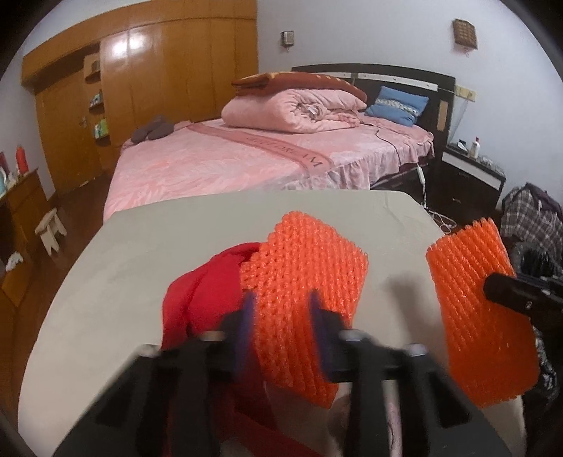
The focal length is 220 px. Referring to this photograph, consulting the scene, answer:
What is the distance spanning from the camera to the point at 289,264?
0.445ft

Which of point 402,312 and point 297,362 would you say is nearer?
point 297,362

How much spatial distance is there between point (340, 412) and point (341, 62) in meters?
2.50

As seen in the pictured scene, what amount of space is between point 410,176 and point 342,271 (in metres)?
1.26

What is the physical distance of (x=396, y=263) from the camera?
214 millimetres

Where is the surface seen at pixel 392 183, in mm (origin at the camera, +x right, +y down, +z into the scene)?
(590, -298, 1011)

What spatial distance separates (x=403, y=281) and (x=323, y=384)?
0.15 metres

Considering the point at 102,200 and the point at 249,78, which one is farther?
the point at 102,200

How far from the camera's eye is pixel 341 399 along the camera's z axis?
0.12 metres

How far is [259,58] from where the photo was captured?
2436 mm

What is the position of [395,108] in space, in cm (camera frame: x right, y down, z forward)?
(85.3, -98.1, 122.8)

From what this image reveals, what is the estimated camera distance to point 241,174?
1.872 ft

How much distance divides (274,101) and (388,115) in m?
0.97

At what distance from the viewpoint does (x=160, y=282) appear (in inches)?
7.84

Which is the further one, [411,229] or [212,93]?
[212,93]

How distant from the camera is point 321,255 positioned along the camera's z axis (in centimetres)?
14.6

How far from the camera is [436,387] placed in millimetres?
44
